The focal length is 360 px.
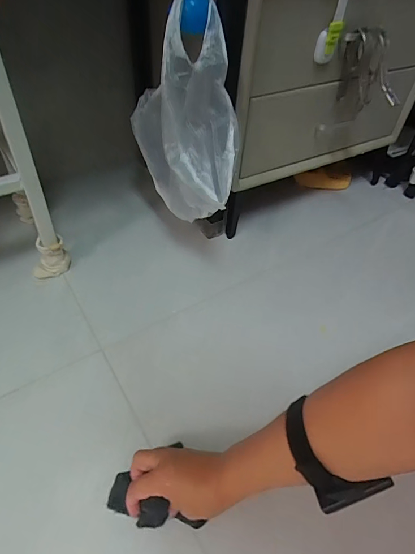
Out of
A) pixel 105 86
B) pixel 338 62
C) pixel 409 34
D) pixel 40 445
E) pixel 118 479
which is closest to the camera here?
pixel 118 479

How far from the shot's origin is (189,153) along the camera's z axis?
562 mm

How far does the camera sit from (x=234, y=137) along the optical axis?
570 mm

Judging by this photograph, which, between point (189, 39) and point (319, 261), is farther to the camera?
point (319, 261)

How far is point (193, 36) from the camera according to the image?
0.475 meters

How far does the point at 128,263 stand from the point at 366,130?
0.602 m

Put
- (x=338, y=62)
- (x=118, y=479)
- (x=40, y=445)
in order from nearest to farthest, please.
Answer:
(x=118, y=479), (x=40, y=445), (x=338, y=62)

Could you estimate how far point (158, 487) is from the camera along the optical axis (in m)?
0.383

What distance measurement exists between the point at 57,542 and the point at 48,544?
0.011 metres

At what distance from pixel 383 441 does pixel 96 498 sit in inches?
14.08

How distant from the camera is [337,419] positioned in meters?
0.283

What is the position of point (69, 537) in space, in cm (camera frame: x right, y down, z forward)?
(-16.0, 30.2, 42.3)

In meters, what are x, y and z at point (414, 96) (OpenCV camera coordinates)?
(0.471, -0.410, 0.800)

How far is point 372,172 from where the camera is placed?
3.212 ft

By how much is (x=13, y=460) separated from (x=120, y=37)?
2.683ft

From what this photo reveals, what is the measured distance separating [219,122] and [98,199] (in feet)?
1.405

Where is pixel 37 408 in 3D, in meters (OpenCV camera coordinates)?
(-0.243, 0.187, 0.513)

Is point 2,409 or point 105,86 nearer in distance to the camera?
point 2,409

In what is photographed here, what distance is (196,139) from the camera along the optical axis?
55.4cm

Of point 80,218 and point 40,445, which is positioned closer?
point 40,445

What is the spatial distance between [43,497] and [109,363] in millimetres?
189

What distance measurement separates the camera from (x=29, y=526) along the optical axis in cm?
43.1

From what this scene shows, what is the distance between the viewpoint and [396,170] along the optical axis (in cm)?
100.4
